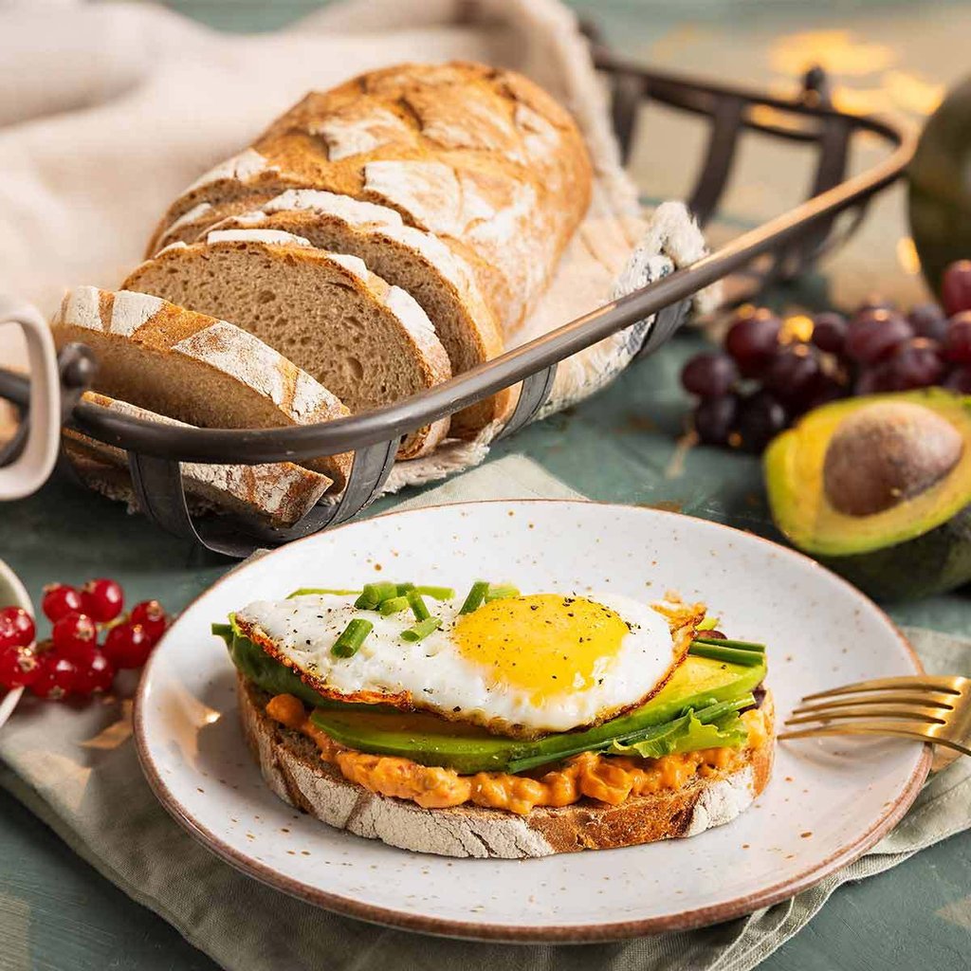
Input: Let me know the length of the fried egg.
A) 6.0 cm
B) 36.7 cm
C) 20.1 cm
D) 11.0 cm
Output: D
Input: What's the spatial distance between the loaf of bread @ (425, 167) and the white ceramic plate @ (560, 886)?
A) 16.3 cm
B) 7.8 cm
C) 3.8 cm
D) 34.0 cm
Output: D
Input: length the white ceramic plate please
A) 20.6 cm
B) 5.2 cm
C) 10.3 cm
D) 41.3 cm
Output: A
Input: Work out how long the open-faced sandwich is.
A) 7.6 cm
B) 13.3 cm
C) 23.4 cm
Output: B
